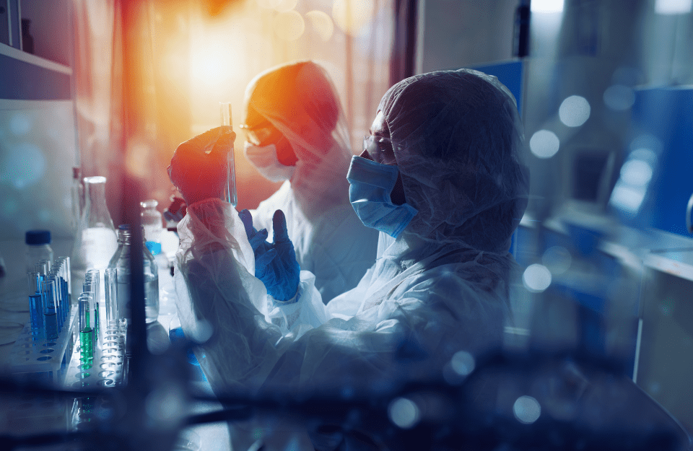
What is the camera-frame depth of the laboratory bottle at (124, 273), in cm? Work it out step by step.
Opposite edges: (127, 224), (147, 323)
True size parallel to the image plane ~ 22.3 cm
Size in the image = sqrt((147 - 127)**2 + (323 - 224)**2) = 101 px
Focal length ~ 440 px
Depth = focal length * true size / size in the image = 440 * 22.3 / 101 = 97.1 cm
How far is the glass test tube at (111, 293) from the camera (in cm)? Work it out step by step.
Opposite edges: (110, 267), (111, 325)
True size parallel to the image plane ~ 11.5 cm
Size in the image = sqrt((111 - 110)**2 + (325 - 267)**2) = 58 px
Depth = focal length * true size / size in the image = 440 * 11.5 / 58 = 87.2 cm
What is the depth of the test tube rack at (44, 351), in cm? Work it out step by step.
Opposite edges: (73, 304), (57, 383)
True size parallel to the image plane ~ 12.7 cm
Size in the image = sqrt((73 - 57)**2 + (383 - 304)**2) = 81 px
Depth = focal length * true size / size in the image = 440 * 12.7 / 81 = 69.0 cm
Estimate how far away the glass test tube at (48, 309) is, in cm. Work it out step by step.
Opposite edges: (48, 279), (51, 340)
True size parallel to the image plane ~ 11.0 cm
Size in the image = sqrt((51 - 48)**2 + (340 - 279)**2) = 61 px
Depth = focal length * true size / size in the image = 440 * 11.0 / 61 = 79.3 cm
